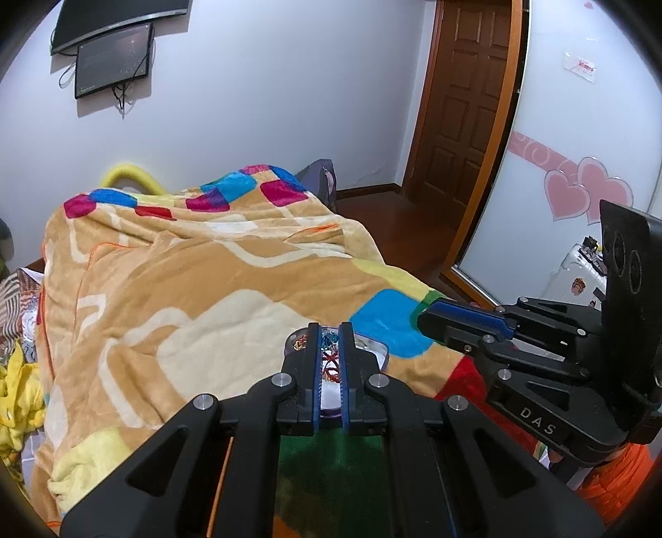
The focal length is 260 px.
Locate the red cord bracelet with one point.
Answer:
(330, 366)

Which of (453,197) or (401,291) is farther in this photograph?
(453,197)

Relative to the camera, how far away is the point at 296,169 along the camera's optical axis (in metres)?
1.555

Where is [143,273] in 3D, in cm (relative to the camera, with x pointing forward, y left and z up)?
(27.9, 25.6, -0.9)

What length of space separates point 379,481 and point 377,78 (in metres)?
1.986

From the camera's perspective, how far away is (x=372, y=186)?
2.079 m

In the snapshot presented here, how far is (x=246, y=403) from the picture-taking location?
67mm

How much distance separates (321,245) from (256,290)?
19.3 cm

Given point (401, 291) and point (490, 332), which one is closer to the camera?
point (490, 332)

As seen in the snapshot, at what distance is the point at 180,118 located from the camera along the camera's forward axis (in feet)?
3.107

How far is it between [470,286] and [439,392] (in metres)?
1.136

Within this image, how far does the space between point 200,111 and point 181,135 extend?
0.516ft

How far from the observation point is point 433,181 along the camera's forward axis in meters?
1.860

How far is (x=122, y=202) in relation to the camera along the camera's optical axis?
47.0cm

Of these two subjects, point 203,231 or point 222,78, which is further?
point 222,78

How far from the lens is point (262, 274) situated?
335mm

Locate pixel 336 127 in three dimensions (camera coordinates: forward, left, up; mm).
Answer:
(1524, -35, 929)

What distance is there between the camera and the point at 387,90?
152.9 cm
